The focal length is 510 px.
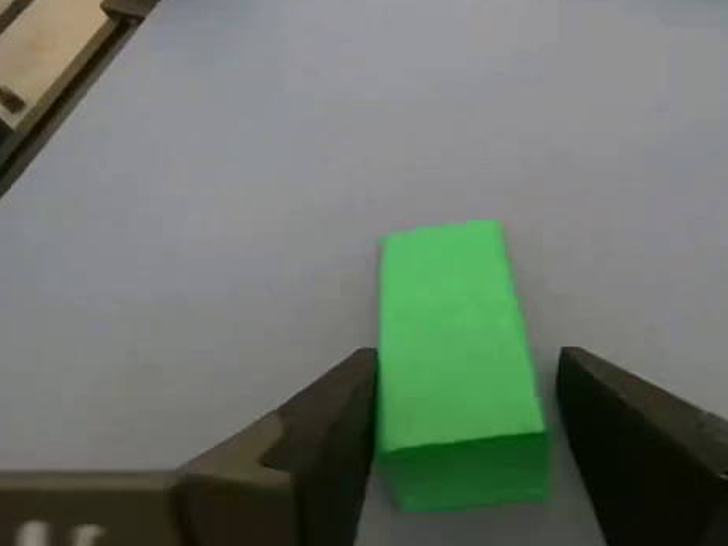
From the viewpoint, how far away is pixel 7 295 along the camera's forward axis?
0.503 feet

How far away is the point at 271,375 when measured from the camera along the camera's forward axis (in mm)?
124

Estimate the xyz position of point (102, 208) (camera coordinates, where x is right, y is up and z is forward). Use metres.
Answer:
(-0.077, 0.019, 0.159)

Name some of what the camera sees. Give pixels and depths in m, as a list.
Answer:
- green bar (455, 360): 0.095 m

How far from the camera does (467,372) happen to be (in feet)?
0.304

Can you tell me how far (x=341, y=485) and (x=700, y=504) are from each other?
0.047 metres

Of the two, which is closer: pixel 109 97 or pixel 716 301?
pixel 716 301

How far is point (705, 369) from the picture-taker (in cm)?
10.1

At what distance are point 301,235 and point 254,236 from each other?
0.013 m

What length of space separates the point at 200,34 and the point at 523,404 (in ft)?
0.547

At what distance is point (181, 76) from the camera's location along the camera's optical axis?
177 mm

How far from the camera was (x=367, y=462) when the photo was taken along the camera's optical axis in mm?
92

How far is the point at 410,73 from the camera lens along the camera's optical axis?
0.510 feet

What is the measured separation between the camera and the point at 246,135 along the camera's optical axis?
0.159 metres

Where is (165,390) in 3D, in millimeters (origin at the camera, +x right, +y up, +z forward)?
(-48, -28, 129)

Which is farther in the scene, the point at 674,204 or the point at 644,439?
the point at 674,204

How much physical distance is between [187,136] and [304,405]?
0.381 ft

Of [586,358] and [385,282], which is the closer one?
[586,358]
